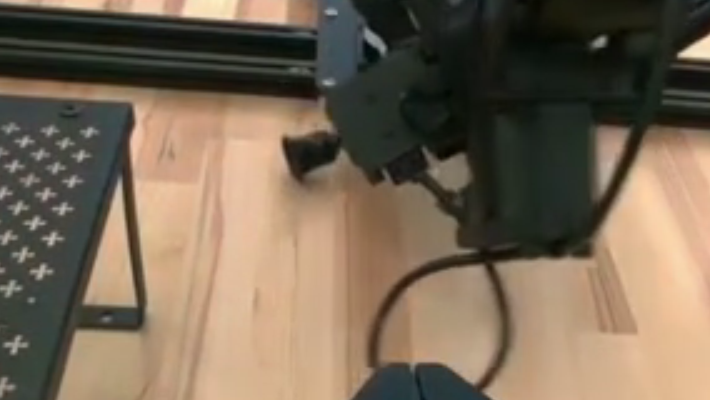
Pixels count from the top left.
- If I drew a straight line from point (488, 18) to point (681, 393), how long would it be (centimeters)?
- About 24.2 cm.
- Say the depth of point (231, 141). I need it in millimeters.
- 572 mm.
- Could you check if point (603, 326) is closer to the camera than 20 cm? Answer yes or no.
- No.
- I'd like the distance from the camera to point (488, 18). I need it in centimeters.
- 32.2 cm from the camera.
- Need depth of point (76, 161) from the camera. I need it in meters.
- Approximately 0.323 m.
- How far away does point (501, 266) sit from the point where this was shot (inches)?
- 19.6 in, roughly.
